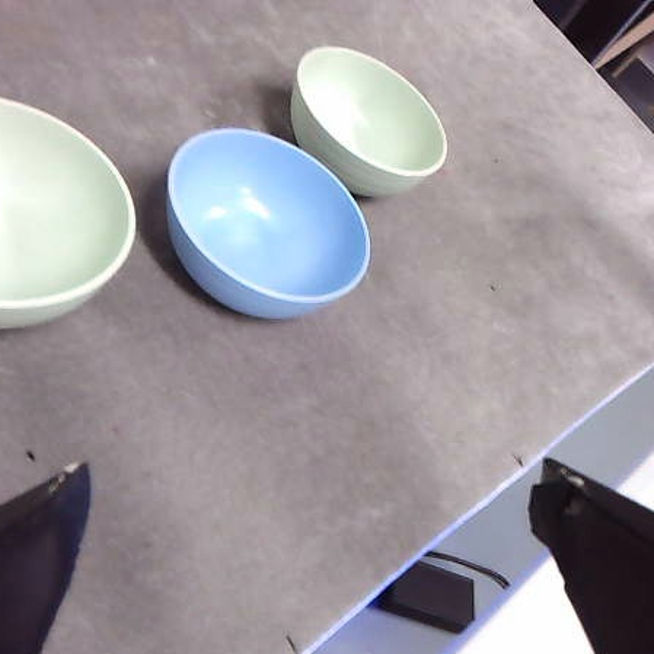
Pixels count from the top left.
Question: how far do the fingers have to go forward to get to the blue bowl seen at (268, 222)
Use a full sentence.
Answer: Along where the gripper points, the separation between its tips and the blue bowl seen at (268, 222) is 36.7 centimeters.

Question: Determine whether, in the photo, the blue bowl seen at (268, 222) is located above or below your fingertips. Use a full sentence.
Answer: The blue bowl seen at (268, 222) appears above the fingertips in the photo.

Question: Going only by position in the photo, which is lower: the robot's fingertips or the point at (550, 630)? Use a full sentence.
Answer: The point at (550, 630) is lower in the photo.

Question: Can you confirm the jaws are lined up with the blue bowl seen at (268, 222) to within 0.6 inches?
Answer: no

